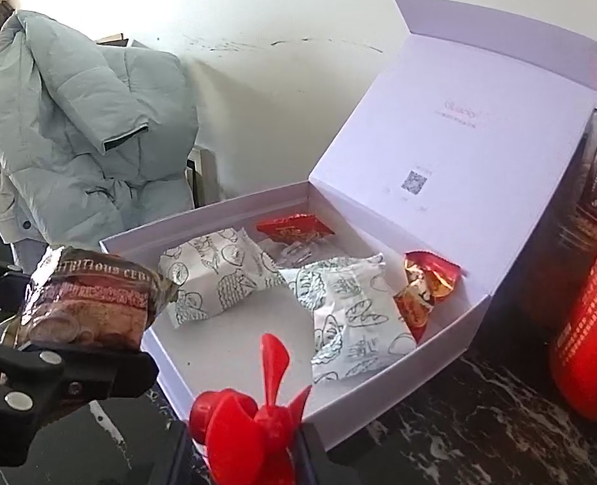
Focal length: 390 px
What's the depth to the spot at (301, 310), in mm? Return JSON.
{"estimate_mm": 325}
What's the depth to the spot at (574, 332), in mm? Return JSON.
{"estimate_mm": 259}
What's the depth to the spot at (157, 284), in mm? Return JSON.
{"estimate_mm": 148}
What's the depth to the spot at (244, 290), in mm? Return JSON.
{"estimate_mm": 308}
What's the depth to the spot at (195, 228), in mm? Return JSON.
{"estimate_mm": 353}
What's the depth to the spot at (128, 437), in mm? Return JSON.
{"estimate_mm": 211}
